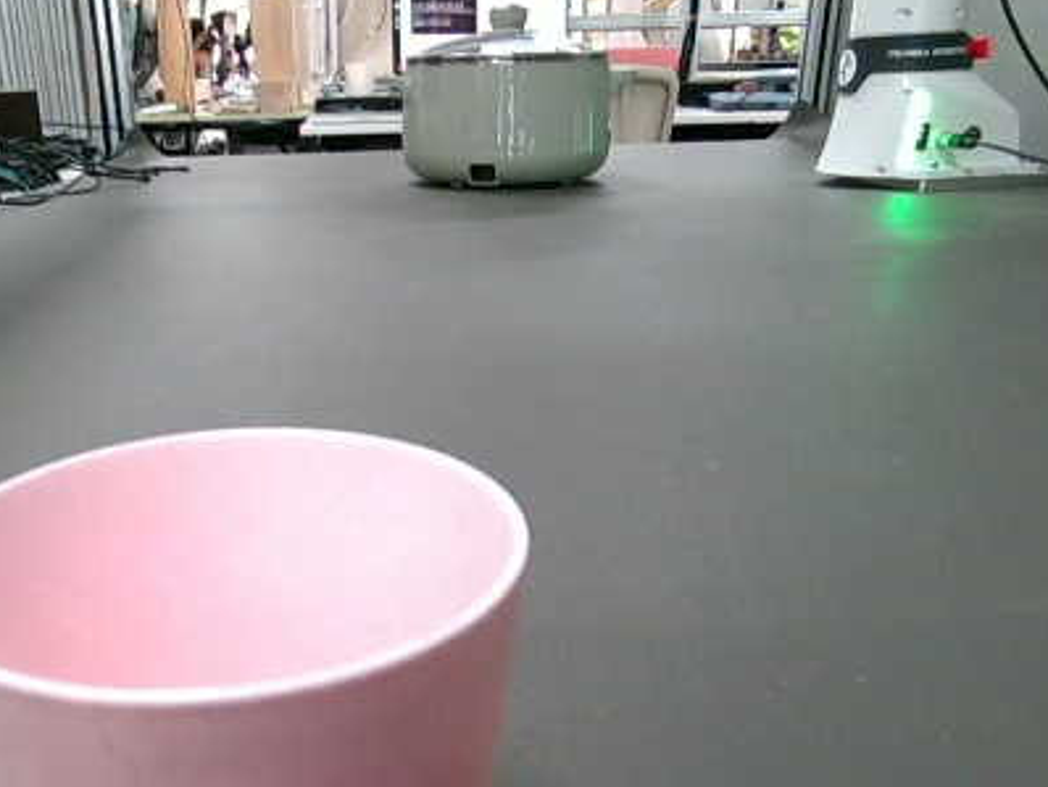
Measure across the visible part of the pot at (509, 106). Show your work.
Actual size ~ 23.1 cm
Edges: (406, 97), (609, 97)
Apparent size = 609 - 406 = 203 px
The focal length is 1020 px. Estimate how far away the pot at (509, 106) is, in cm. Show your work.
Distance = focal length * actual size / apparent size = 1020 * 23.1 / 203 = 116.1 cm
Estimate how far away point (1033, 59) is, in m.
1.05
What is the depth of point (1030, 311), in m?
0.56
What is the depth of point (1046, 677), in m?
0.23
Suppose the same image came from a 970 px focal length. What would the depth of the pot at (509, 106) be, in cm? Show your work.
Distance = focal length * actual size / apparent size = 970 * 23.1 / 203 = 110.4 cm
